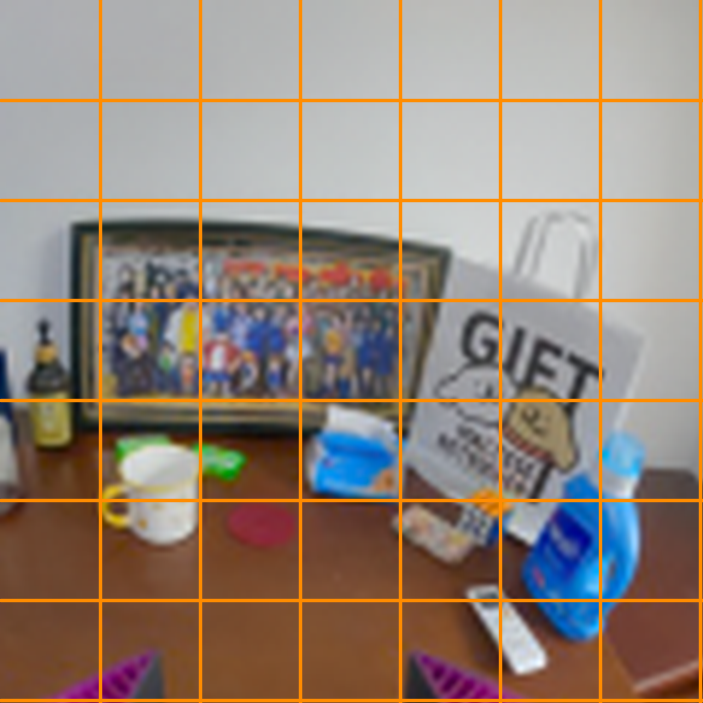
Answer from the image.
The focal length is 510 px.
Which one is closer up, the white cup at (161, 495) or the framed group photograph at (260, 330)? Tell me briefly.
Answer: The white cup is closer.
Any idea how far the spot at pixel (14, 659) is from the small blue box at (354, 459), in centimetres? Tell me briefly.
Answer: Best guess: 50.5 cm.
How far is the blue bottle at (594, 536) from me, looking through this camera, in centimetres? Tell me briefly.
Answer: About 49.6 cm.
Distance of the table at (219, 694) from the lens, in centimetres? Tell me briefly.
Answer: Maybe 37.6 cm.
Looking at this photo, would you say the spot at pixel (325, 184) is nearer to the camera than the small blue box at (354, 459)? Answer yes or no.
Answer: no
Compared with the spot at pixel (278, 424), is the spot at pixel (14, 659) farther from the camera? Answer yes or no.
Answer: no
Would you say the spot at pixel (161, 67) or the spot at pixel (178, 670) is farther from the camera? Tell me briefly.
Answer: The spot at pixel (161, 67), it's more distant.
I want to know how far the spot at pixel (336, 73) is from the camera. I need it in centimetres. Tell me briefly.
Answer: The camera is 76.8 cm from the spot at pixel (336, 73).
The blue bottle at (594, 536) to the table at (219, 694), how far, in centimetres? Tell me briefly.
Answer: approx 42.7 cm
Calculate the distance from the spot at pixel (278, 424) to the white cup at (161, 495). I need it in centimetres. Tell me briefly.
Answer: My estimate is 31.7 cm.
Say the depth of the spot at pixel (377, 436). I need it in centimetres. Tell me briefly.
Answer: The depth is 70.8 cm.
